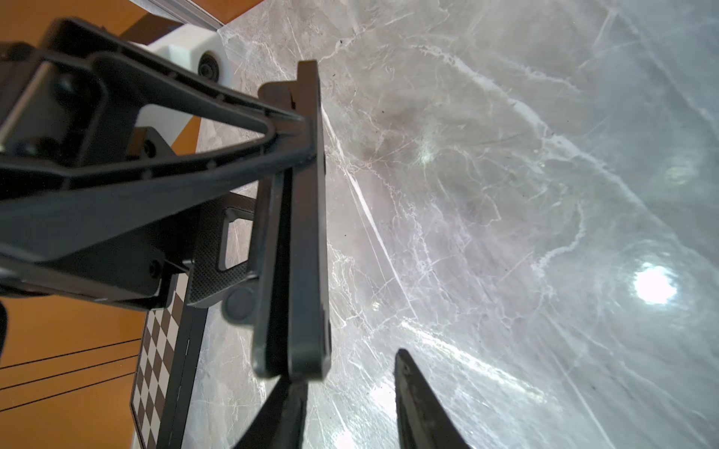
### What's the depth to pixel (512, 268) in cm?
approximately 15.4 centimeters

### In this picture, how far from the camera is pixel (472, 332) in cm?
approximately 16.4 centimeters

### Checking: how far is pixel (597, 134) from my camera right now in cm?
approximately 13.6 centimeters

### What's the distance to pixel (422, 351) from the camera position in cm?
approximately 18.3 centimeters

